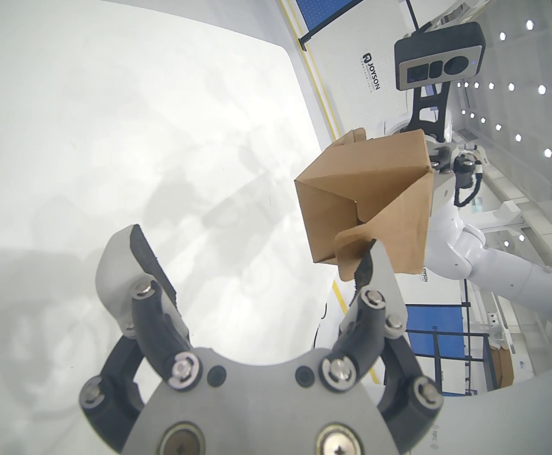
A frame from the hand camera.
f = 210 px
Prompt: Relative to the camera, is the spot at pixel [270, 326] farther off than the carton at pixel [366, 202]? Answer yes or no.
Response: Yes.

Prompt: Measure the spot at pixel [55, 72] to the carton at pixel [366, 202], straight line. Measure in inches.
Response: That's roughly 10.5 inches.

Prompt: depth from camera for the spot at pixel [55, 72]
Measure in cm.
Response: Looks like 15.1 centimetres.

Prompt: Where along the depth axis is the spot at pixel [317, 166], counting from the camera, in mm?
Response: The spot at pixel [317, 166] sits about 156 millimetres away.

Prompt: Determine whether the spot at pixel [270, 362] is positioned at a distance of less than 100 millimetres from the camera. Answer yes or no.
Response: No.

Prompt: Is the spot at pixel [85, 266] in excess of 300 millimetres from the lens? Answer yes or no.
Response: No.

